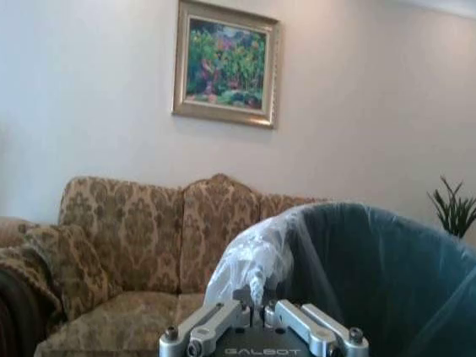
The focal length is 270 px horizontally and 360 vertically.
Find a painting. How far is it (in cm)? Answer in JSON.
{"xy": [224, 64], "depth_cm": 216.1}
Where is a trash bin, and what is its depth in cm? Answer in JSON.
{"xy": [388, 288], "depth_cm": 26.3}
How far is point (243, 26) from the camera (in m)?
2.17
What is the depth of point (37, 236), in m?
1.27
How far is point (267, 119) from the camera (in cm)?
223.3
